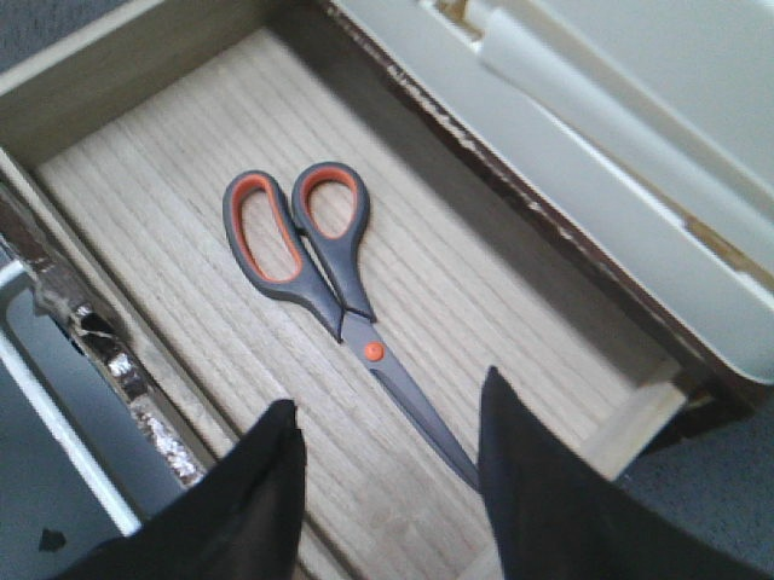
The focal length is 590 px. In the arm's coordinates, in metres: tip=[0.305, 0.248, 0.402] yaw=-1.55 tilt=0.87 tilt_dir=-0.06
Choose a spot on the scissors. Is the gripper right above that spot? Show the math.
Scissors: at (342, 308)
Spot straight below the gripper: (367, 532)
Offset right in the picture ≈ -0.013 m
Offset up in the picture ≈ 0.100 m
Picture right, in the arm's axes = (cos(yaw), sin(yaw)) = (cos(-1.55), sin(-1.55)) = (0.021, -1.000)
Picture up, in the arm's axes = (-sin(yaw), cos(yaw)) = (1.000, 0.021)
Move = offset right × picture right + offset up × picture up = -0.013 × (0.021, -1.000) + 0.100 × (1.000, 0.021) = (0.100, 0.015) m
Target = tip + move = (0.305, 0.248) + (0.100, 0.015) = (0.405, 0.263) m
Length of the move = √(0.100² + 0.015²) = 0.101 m
Lined up (within 0.02 m)? 0.101 ≥ 0.02, so no
